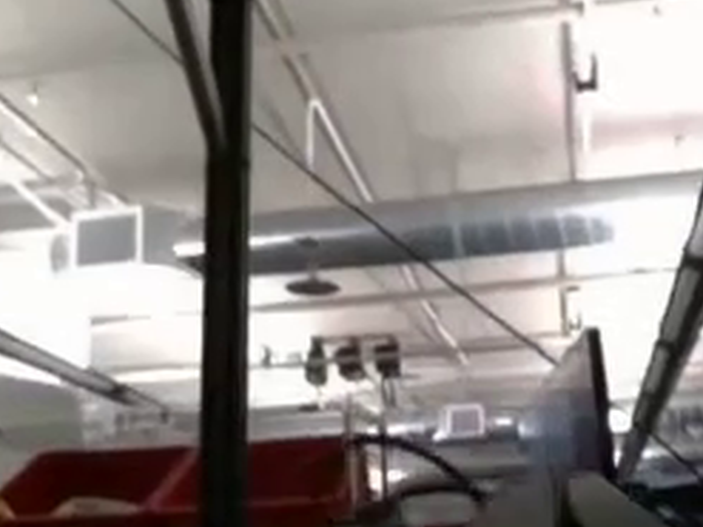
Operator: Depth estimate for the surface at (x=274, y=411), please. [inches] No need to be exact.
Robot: 196 in
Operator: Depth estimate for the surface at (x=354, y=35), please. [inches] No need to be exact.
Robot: 131 in
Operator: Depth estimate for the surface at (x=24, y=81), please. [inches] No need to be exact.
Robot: 139 in
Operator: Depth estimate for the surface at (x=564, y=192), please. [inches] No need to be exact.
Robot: 153 in
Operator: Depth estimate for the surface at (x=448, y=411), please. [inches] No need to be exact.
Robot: 202 in
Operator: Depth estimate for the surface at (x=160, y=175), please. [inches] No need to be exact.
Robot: 160 in
